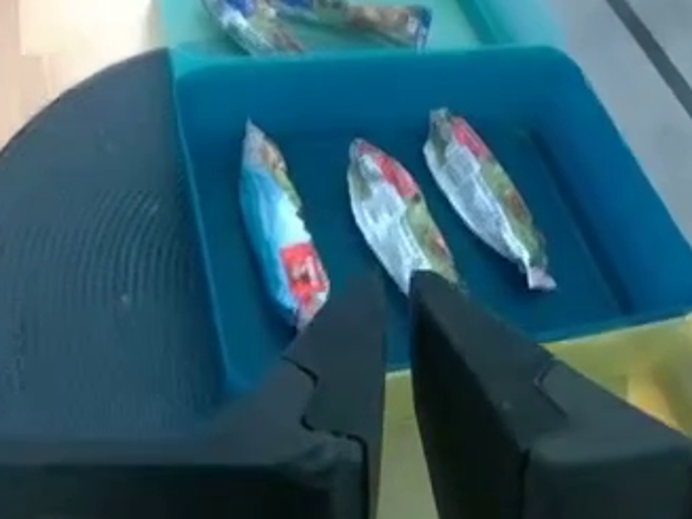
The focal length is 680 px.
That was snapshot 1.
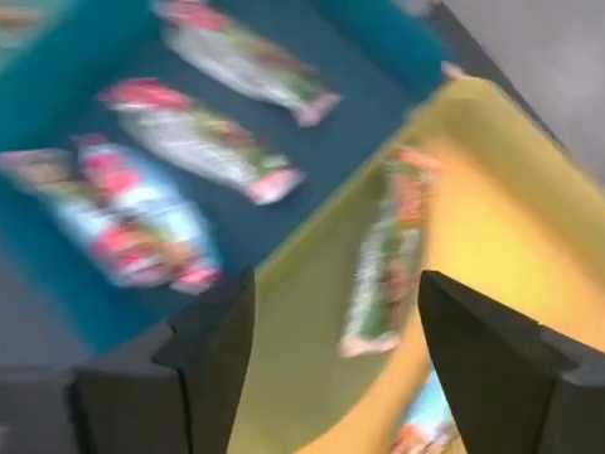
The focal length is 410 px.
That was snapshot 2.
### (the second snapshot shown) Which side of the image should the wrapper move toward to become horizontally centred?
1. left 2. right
2. right

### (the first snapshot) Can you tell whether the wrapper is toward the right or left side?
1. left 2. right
2. right

